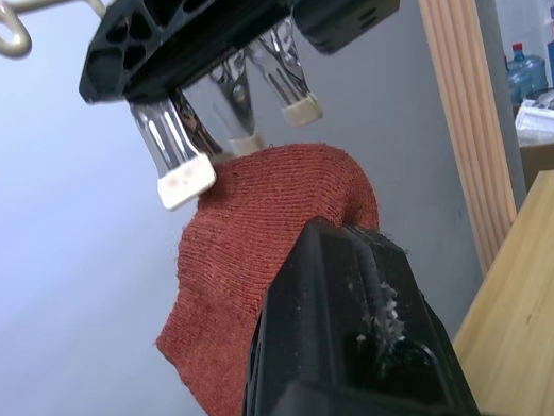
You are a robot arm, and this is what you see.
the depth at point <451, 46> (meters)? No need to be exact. 0.46
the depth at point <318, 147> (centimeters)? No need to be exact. 12
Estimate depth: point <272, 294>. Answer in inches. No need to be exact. 3
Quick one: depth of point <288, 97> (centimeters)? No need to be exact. 20
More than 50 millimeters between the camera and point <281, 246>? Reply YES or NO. YES.
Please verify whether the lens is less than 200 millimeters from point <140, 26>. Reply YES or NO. YES.
